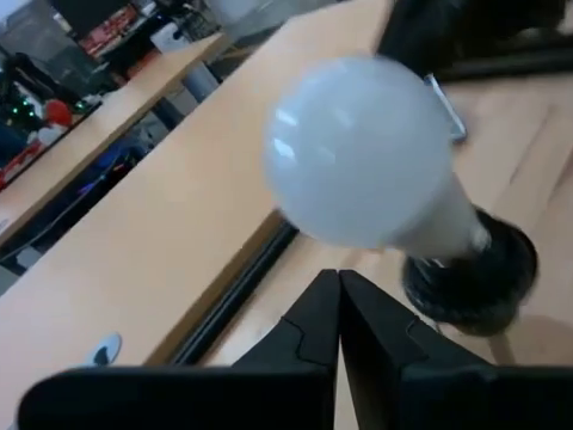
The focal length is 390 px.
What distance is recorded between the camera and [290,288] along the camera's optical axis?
50.4cm

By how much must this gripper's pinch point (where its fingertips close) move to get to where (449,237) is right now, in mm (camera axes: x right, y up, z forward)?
(37, 13, 11)

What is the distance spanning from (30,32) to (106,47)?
0.910 metres

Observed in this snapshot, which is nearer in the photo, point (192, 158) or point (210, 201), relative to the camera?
point (210, 201)

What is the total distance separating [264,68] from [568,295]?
1.093 m

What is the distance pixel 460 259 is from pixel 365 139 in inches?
2.68

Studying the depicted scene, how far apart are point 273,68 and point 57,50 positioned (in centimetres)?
292.4

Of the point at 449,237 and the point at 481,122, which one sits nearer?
the point at 449,237

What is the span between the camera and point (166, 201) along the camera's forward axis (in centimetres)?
91.4

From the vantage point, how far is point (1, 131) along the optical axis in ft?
8.039

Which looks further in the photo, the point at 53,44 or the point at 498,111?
the point at 53,44

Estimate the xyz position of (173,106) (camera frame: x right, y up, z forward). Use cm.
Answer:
(-60.6, 58.2, 211.3)

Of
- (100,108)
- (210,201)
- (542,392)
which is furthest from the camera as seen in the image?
(100,108)

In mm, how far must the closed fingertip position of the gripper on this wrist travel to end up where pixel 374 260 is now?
364

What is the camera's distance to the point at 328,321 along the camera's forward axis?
0.072m

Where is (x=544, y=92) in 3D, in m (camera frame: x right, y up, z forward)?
(0.345, 0.163, 0.497)

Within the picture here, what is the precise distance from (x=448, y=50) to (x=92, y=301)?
789 mm

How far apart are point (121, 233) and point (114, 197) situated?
27.2cm

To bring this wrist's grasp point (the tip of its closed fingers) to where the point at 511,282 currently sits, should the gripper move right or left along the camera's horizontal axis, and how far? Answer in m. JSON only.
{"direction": "right", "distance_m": 0.068}

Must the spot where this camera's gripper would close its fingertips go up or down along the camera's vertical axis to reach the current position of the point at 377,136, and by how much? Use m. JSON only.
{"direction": "up", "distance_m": 0.040}

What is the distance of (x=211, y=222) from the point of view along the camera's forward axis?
0.724m

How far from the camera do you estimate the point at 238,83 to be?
127.0cm

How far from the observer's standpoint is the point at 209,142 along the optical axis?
3.383 ft

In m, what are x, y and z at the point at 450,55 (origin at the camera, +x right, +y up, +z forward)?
(0.067, 0.065, 0.155)

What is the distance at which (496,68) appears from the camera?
0.564 metres

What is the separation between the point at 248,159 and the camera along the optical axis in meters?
0.832

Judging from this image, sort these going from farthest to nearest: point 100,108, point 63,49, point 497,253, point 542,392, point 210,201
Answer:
point 63,49 → point 100,108 → point 210,201 → point 497,253 → point 542,392
